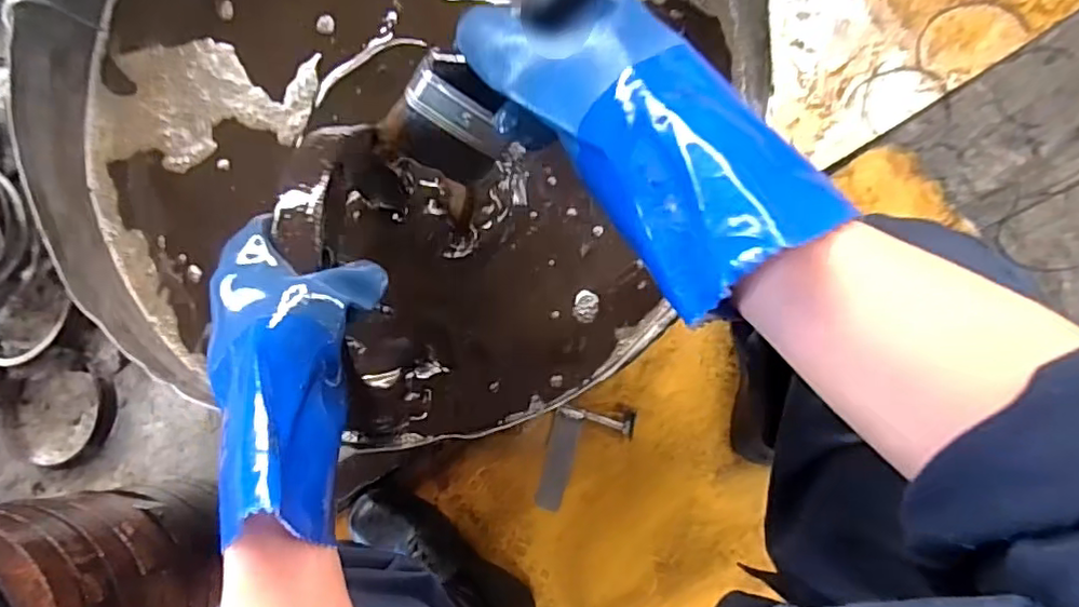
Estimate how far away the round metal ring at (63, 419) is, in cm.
90.2
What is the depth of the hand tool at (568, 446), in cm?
82.1
